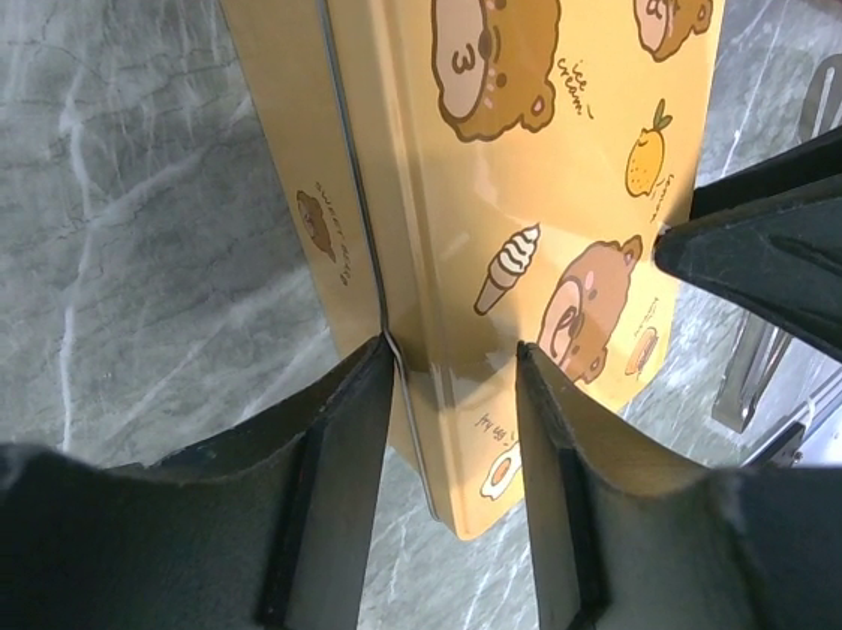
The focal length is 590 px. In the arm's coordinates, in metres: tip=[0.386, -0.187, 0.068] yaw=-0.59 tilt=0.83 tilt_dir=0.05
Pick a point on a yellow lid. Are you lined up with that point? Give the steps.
Yellow lid: pixel (450, 144)
Going straight down, the gripper lands at: (453, 351)
Error right in the image ≈ -0.010 m
Error up in the image ≈ 0.056 m
Image right, in the arm's axes = (cos(yaw), sin(yaw)) = (cos(-0.59), sin(-0.59)) = (0.831, -0.556)
Image up, in the arm's axes = (-sin(yaw), cos(yaw)) = (0.556, 0.831)
Move = error right * image right + error up * image up = -0.010 * (0.831, -0.556) + 0.056 * (0.556, 0.831) = (0.023, 0.052) m
Target = tip + move = (0.386, -0.187) + (0.023, 0.052) = (0.409, -0.135) m
Length of the move = sqrt(0.023^2 + 0.052^2) = 0.057 m
Lined up (within 0.02 m)? 0.057 >= 0.02, so no
